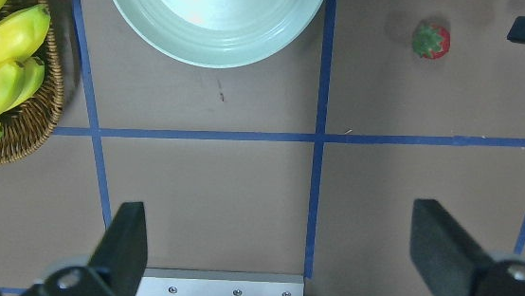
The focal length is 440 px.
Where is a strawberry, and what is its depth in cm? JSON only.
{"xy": [431, 36], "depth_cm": 38.8}
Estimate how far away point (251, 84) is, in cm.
44.1
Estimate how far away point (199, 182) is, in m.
0.492
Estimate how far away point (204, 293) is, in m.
0.539
